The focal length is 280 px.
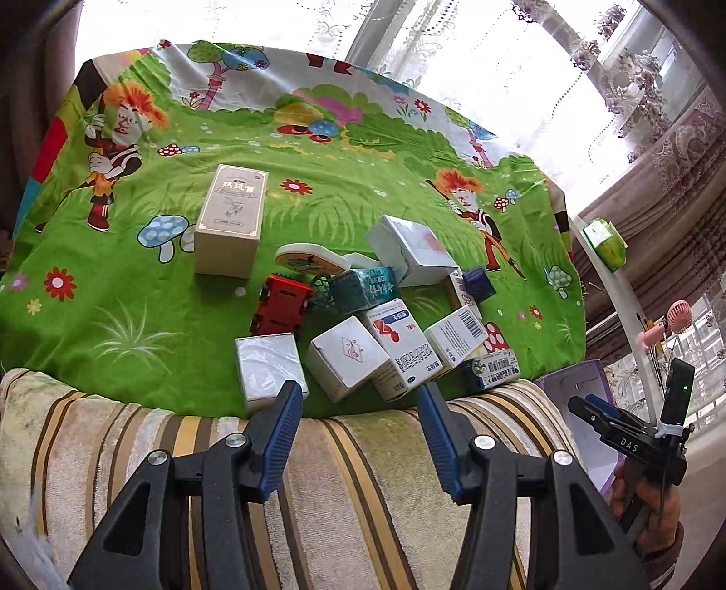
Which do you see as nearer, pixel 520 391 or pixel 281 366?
pixel 281 366

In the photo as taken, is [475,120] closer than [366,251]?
No

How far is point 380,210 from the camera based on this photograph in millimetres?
357

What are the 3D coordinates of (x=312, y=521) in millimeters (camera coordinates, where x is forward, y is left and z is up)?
(96, 20, -90)

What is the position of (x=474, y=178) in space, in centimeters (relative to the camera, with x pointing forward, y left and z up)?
(51.7, -25.2, 29.2)

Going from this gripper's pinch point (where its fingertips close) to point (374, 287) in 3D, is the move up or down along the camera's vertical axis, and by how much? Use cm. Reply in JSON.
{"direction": "up", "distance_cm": 5.5}

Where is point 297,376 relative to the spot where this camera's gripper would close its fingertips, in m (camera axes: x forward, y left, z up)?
(0.039, 0.038, -0.005)

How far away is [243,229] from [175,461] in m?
0.168

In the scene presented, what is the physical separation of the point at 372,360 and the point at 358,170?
0.334m

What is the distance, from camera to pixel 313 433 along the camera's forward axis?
0.489 feet

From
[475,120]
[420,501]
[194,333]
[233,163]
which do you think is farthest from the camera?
[475,120]

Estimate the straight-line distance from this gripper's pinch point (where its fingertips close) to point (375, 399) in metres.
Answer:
0.094

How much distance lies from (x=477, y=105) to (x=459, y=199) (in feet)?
1.118

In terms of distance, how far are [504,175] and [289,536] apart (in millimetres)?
668

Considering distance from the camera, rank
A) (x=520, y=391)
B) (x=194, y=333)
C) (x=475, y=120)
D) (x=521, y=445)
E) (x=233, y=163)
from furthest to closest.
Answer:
(x=475, y=120)
(x=233, y=163)
(x=520, y=391)
(x=194, y=333)
(x=521, y=445)

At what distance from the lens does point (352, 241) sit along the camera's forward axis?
0.303 meters

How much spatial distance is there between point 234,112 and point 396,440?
0.510 metres

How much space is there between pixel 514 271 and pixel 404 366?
0.349 meters

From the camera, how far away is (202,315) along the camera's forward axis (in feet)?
0.641

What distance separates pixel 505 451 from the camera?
0.225 ft

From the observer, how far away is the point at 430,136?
1.662ft

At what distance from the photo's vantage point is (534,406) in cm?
21.1

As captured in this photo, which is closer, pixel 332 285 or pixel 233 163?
pixel 332 285

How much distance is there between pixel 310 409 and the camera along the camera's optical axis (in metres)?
0.194

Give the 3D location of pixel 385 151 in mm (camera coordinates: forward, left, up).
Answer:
(461, -52, 305)

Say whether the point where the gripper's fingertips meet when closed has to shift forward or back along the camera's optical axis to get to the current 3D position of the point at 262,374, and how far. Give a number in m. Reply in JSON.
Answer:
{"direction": "forward", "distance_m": 0.031}

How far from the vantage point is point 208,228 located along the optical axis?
17.6 cm
